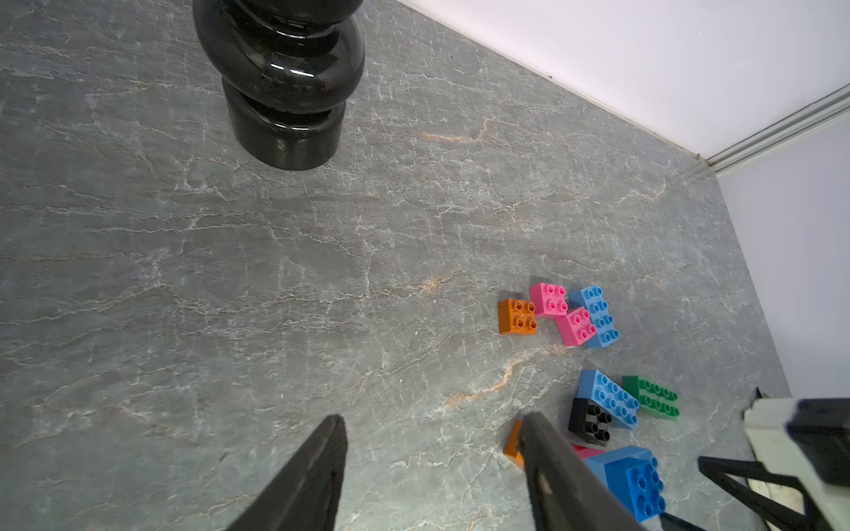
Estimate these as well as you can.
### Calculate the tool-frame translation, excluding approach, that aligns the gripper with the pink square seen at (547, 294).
It's 129 millimeters to the right and 88 millimeters down in the gripper's frame.

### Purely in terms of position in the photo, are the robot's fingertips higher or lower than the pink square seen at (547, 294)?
In the photo, the robot's fingertips appear lower than the pink square seen at (547, 294).

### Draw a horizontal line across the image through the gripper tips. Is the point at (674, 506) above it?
No.

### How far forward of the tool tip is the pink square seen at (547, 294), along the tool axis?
212 millimeters from the fingertips.

